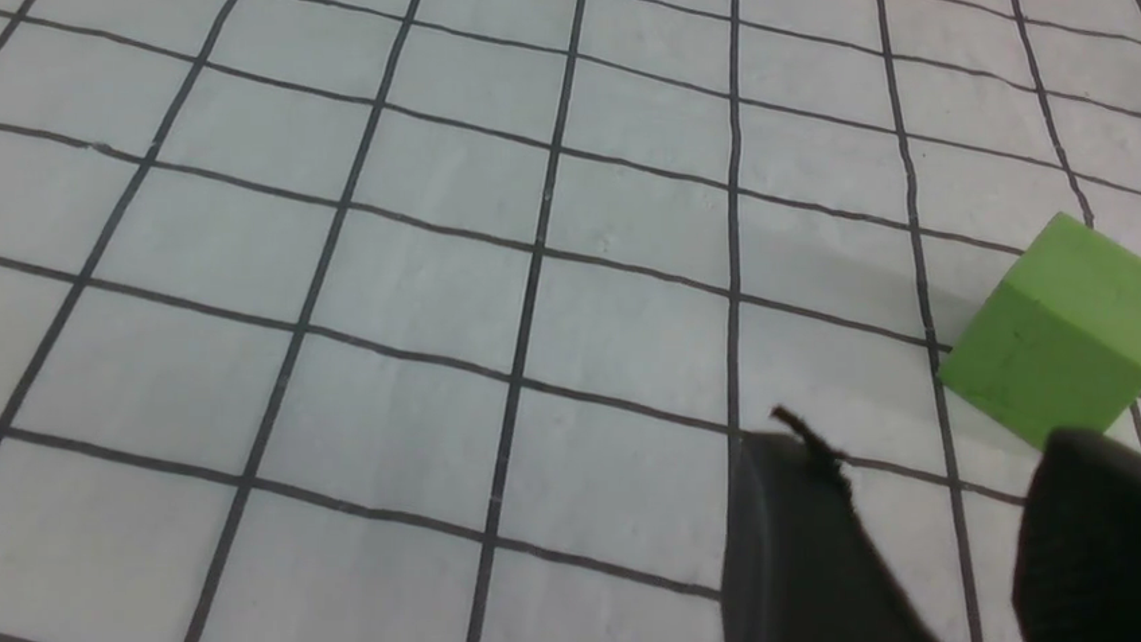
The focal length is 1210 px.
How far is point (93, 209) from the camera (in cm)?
27.3
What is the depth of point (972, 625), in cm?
23.5
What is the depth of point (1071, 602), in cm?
10.4
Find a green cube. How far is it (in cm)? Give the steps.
Position in the image: (1066, 327)
Edges: (1008, 426), (1129, 252)
Size in pixels = sqrt((1129 - 1008)^2 + (426 - 252)^2) = 212 px
Real size: about 4.7 cm
Distance = focal length * real size / size in pixels = 1210 * 4.7 / 212 = 26.8 cm
